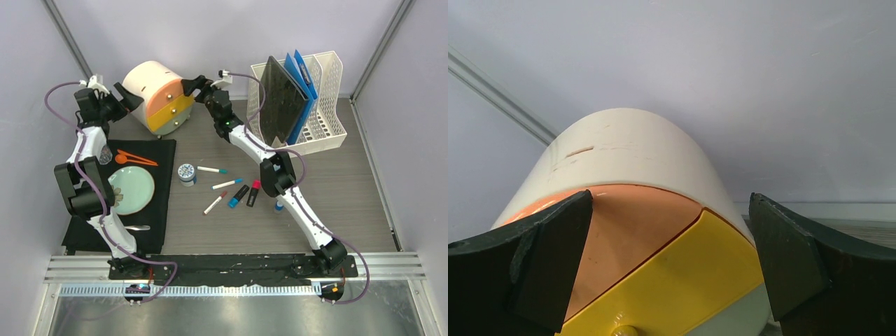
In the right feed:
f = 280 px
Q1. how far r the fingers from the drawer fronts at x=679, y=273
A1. About 5.5 cm

